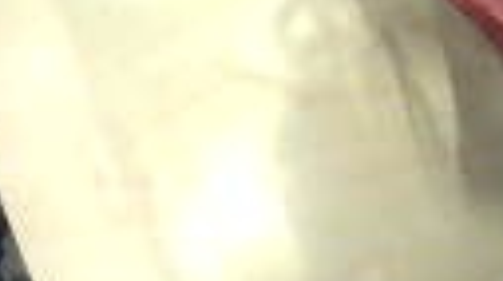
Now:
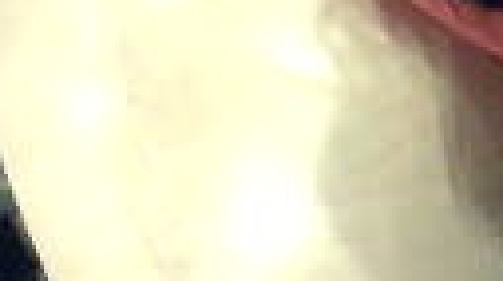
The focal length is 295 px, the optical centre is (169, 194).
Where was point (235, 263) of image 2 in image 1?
[208, 192]
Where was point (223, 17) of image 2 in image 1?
out of view
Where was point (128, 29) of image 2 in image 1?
out of view
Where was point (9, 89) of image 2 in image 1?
out of view
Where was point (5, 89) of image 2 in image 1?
out of view
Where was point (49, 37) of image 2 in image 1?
out of view
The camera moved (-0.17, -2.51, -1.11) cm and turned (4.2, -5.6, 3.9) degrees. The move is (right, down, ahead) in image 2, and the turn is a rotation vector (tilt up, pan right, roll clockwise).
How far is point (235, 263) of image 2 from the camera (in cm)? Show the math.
Match in image 1: (208, 192)
Lens distortion: small
Corrected for the turn = (208, 192) rotated by (-4.2, 5.6, -3.9) degrees = (238, 210)
Disparity in y = 210 - 263 = -53 px
Pixels from centre = 210 - 194 = 16 px
Depth = (focal length · move down - pixels from centre · move ahead) / disparity = (295 · (-2.51) - 16 · (-1.11)) / (-53) = (-740.45 - (-17.76)) / (-53) = -722.69 / (-53) = 13.6 cm
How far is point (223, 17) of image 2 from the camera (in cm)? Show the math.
Match in image 1: out of view, so can't triangulate
Estimated depth ≈ 10.9 cm
